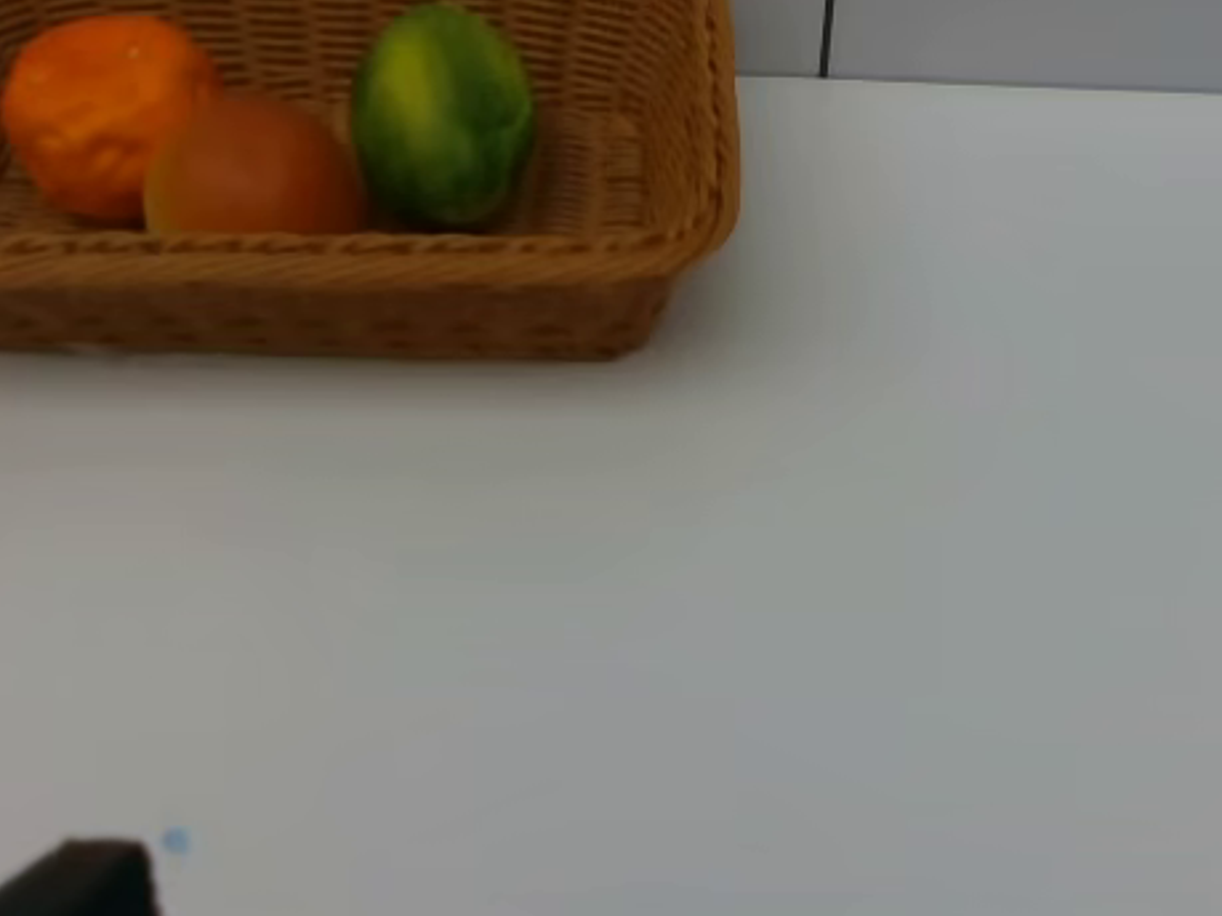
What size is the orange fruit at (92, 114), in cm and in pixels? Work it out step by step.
True size ≈ 6.8 cm
Endpoints: (43, 195), (150, 20)
Size in the image = √((150 - 43)² + (195 - 20)²) = 205 px
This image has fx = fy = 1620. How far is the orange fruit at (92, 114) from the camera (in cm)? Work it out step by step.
Distance = focal length × true size / size in the image = 1620 × 6.8 / 205 = 53.7 cm
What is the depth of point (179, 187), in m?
0.50
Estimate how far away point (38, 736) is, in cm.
43.7
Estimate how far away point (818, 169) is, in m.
0.62
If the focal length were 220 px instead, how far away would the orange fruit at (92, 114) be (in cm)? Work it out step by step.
Distance = focal length × true size / size in the image = 220 × 6.8 / 205 = 7.3 cm
